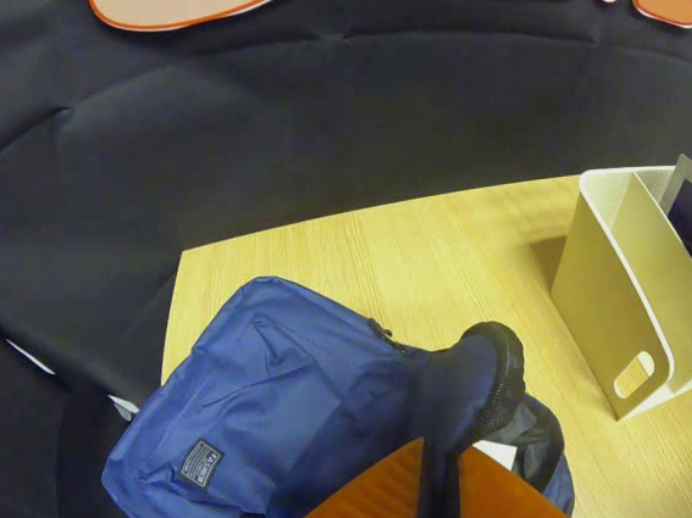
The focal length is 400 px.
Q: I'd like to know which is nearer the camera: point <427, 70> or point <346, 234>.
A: point <427, 70>
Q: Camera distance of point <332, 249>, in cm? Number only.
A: 58.0
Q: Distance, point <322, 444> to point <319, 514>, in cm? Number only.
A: 23.1
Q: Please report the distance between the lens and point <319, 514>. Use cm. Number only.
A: 8.4
